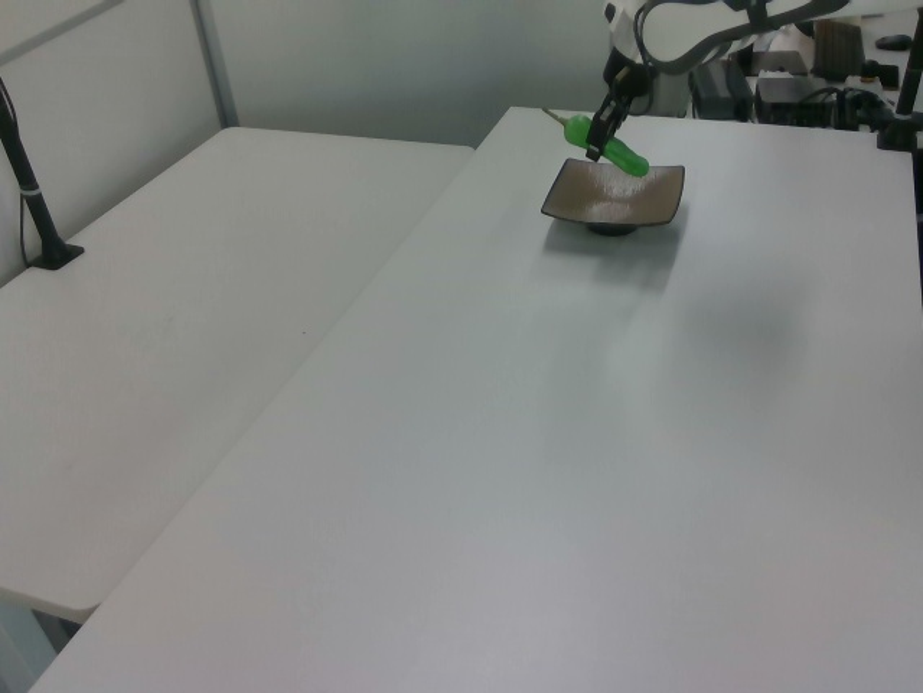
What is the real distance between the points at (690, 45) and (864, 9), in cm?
18.9
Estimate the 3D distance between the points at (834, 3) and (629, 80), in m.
0.337
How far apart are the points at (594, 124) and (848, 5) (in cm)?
40.4
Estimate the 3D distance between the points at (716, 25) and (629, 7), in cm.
19.6
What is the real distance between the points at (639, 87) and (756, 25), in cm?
26.5
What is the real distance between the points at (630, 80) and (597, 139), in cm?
10.3
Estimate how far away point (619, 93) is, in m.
1.253
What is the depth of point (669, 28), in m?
1.045
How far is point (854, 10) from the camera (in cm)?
95.0
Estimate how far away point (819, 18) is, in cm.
96.5
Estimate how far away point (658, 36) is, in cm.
105.8
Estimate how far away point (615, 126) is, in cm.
130.2
